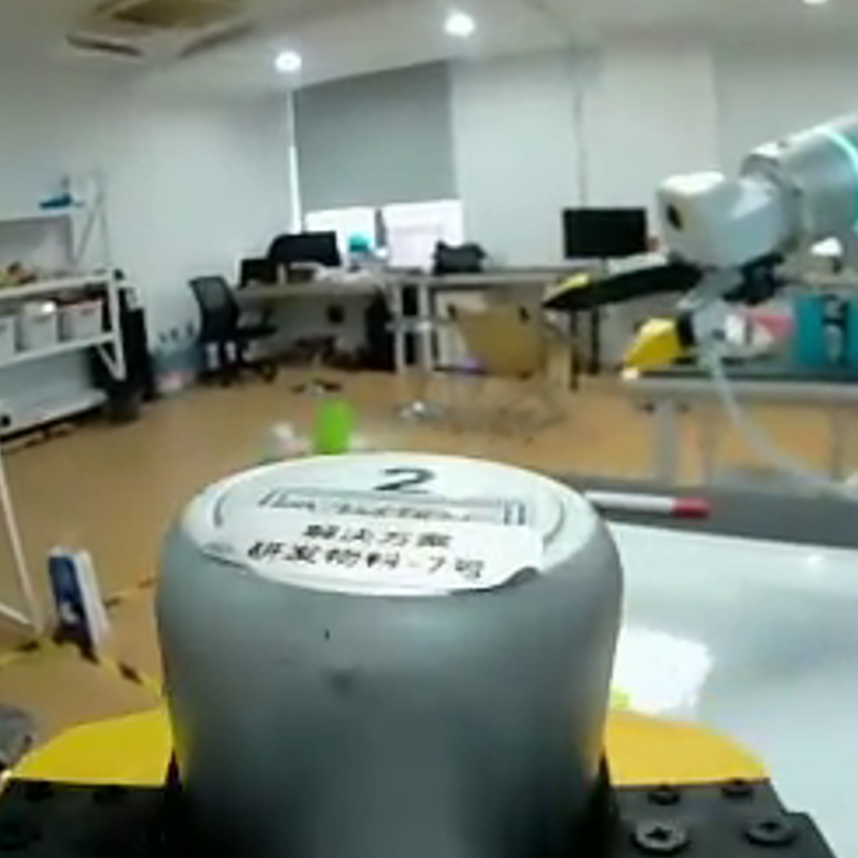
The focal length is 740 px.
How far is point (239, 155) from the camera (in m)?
5.828
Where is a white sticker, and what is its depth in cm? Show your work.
Position in the image: (341, 548)
Edges: (215, 541), (541, 549)
Apparent span = √((541 - 215)² + (549 - 541)²) = 326 px
True span ≈ 3.3 cm
Distance = focal length · true span / apparent span = 740 · 3.3 / 326 = 7.5 cm
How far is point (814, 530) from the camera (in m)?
0.674
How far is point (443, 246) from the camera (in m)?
5.486
